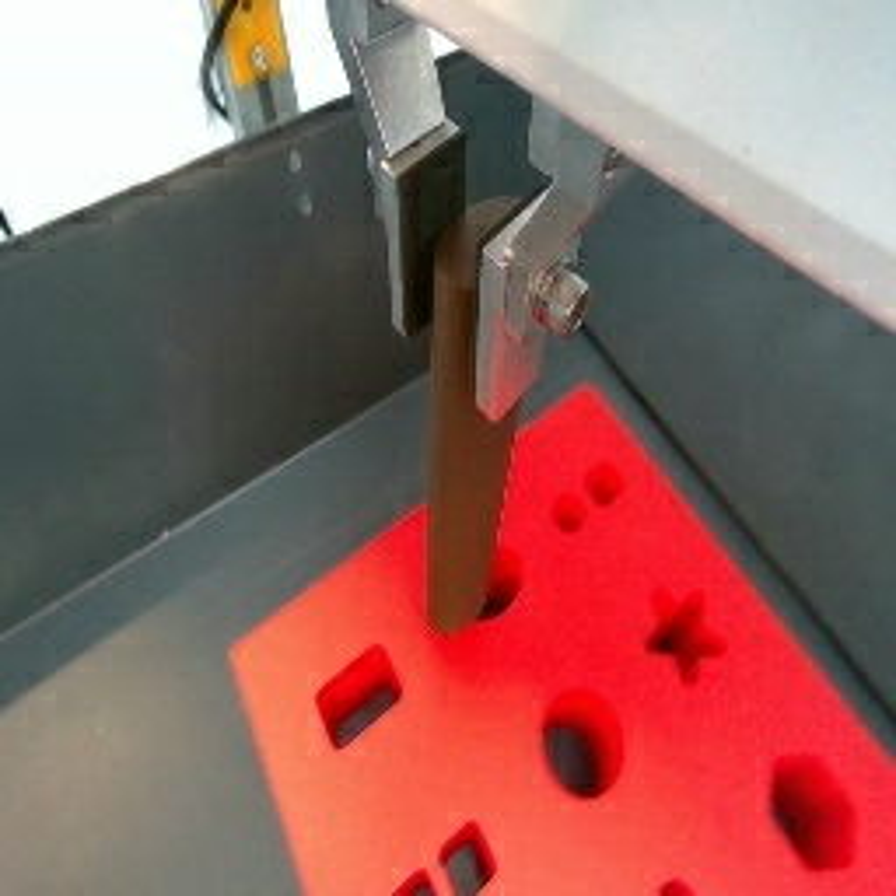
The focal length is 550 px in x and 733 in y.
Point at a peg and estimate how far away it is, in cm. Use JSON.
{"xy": [463, 460], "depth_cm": 17.7}
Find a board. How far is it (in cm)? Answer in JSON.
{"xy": [698, 754], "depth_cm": 23.6}
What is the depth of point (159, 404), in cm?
31.0
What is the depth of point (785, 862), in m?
0.217
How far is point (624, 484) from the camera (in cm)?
29.8
